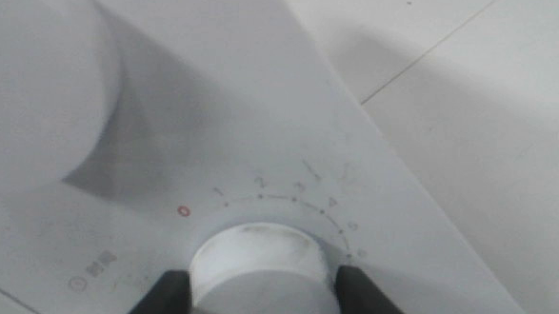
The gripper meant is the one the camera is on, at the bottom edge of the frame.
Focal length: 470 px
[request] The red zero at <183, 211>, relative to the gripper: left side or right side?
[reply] Looks like left.
